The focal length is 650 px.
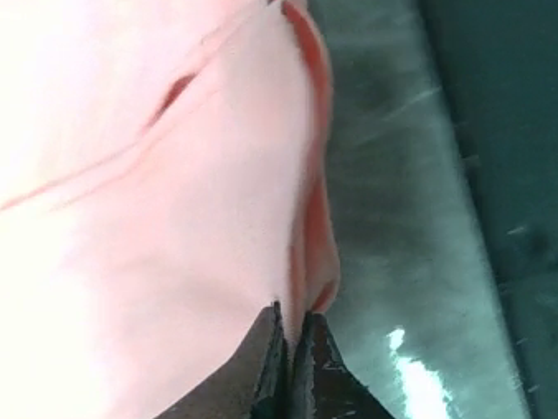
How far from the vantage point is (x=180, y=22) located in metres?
0.226

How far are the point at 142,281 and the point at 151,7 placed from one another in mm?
96

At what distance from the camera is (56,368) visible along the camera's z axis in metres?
0.253

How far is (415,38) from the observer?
0.675ft

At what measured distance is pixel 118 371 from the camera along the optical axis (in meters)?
0.242

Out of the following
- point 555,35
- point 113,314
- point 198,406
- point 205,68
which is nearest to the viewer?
point 198,406

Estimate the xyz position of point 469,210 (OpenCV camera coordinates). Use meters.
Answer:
(0.060, 0.000, 0.202)

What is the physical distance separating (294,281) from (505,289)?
2.63 inches

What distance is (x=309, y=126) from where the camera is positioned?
206 millimetres

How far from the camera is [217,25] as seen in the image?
21.9 cm

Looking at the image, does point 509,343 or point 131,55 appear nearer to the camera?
point 509,343

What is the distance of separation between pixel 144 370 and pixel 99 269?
41mm

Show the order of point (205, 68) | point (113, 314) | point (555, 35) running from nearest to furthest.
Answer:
point (555, 35) → point (205, 68) → point (113, 314)

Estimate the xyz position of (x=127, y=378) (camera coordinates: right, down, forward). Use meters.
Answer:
(-0.056, 0.063, 0.240)

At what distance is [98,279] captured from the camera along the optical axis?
0.244 m

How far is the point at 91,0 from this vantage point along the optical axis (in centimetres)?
24.1

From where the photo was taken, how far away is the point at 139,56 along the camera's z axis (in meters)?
0.234

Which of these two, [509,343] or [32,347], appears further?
[32,347]

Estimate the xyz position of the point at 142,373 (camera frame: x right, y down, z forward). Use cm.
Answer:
(-5.0, 6.0, 23.8)

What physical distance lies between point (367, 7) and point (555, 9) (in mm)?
58

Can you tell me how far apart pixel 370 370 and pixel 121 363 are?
0.093 meters

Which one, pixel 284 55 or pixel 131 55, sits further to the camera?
pixel 131 55

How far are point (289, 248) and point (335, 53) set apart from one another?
0.067 m
